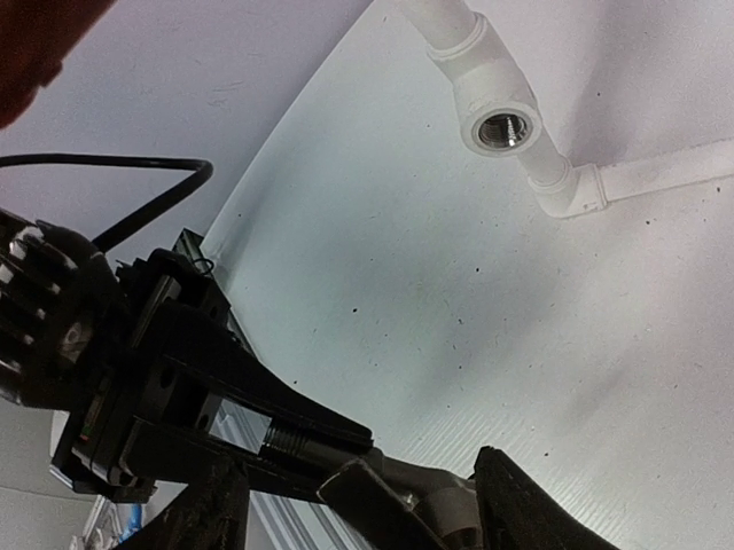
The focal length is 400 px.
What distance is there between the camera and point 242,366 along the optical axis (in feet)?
0.424

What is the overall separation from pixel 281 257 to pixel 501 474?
44.4 centimetres

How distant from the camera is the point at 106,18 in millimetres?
429

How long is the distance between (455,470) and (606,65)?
37.1cm

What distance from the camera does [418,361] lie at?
0.316 metres

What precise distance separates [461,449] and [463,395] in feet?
0.134

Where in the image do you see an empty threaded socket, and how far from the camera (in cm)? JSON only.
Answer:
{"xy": [502, 126], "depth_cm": 16.1}

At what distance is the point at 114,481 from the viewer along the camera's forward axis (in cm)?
10.5

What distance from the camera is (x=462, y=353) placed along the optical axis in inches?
11.52

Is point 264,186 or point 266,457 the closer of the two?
point 266,457

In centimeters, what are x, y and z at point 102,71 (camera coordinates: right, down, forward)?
(-40.0, -31.9, 47.0)

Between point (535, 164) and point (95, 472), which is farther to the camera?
point (535, 164)

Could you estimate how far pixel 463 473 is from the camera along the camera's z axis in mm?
256

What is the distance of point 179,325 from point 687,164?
0.304m

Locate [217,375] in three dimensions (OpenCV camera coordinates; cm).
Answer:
(-4.8, 3.4, 12.5)

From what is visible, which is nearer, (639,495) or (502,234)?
(639,495)

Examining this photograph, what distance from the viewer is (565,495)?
0.670 feet

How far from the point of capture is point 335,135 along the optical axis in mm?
515
